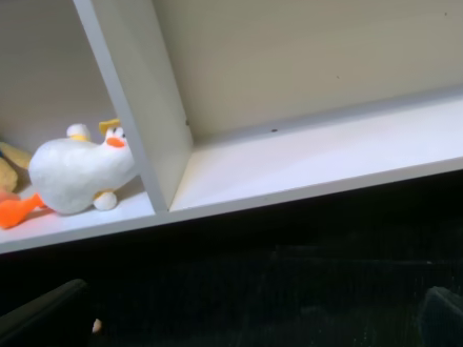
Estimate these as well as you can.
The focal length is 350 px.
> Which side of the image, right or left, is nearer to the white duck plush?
left
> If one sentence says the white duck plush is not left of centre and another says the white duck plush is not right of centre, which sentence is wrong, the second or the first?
the first
